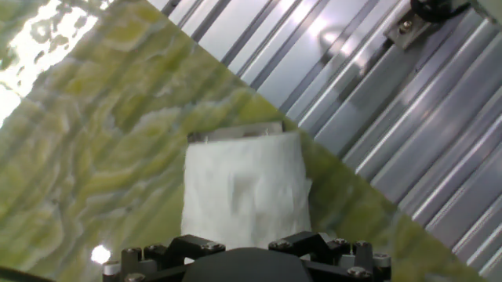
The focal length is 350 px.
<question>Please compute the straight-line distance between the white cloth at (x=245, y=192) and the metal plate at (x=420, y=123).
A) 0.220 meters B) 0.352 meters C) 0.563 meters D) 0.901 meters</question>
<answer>A</answer>
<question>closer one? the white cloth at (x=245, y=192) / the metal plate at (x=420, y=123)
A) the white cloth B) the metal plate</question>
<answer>A</answer>
